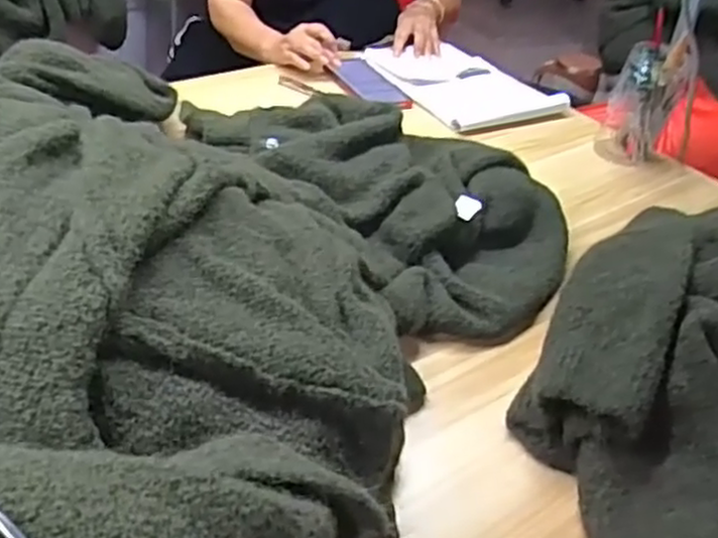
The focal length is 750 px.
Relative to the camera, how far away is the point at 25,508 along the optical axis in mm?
300

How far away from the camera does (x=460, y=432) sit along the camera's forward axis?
2.090ft

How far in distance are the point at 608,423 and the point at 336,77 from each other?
2.373 feet

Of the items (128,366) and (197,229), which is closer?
(128,366)

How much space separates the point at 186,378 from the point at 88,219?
0.108m

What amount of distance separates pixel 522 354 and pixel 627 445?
5.61 inches

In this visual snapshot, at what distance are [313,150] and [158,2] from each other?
935 millimetres

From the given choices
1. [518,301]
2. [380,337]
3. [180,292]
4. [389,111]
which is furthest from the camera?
[389,111]

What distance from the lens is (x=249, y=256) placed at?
1.621ft

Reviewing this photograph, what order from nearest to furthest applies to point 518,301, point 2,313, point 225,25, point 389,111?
point 2,313 → point 518,301 → point 389,111 → point 225,25

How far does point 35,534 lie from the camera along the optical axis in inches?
11.63

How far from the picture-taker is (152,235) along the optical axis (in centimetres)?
44.1

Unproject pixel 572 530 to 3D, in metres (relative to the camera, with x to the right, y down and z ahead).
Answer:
(0.159, 0.195, 0.571)

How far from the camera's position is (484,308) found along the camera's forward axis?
0.727 meters

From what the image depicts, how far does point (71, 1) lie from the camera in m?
1.337

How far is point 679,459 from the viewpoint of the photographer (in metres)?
0.600

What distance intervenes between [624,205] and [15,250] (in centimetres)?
75.2

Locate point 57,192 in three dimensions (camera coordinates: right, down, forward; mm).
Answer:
(-191, -48, 471)

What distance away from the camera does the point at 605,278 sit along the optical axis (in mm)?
674

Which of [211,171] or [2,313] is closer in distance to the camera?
[2,313]

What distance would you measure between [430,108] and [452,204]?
1.136 feet

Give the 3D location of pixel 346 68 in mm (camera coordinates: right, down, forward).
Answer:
(-20, -312, 1170)
